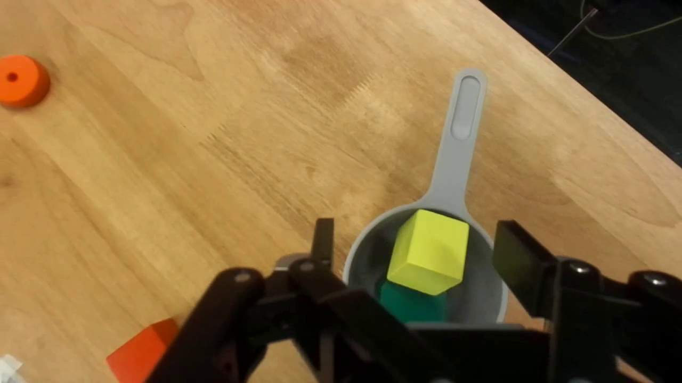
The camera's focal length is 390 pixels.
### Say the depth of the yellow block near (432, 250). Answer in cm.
It's 20.0 cm away.

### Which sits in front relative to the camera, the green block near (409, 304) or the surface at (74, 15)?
The nearer one is the green block near (409, 304).

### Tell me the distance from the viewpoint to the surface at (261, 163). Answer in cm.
Around 27.4 cm.

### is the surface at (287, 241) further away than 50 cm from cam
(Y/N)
N

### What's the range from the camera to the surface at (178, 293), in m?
Looks like 0.259 m.

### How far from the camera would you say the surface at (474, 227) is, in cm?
It's 21.0 cm away.

